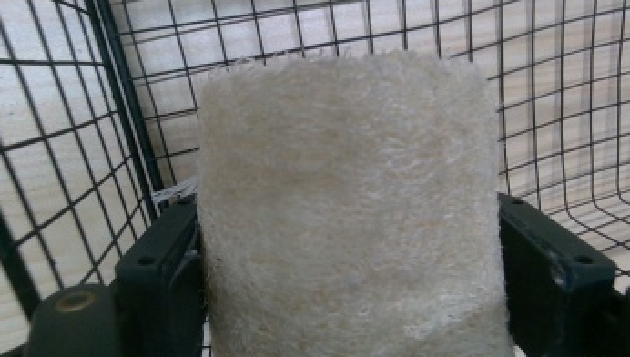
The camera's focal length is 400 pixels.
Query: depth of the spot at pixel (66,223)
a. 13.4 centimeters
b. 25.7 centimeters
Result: a
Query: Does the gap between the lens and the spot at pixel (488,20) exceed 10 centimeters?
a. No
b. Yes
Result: b
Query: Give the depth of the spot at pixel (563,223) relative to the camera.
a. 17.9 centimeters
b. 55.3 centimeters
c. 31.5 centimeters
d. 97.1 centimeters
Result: a
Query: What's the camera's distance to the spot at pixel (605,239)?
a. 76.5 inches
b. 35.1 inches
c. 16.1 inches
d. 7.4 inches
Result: d
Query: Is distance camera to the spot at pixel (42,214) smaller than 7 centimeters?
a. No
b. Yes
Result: a
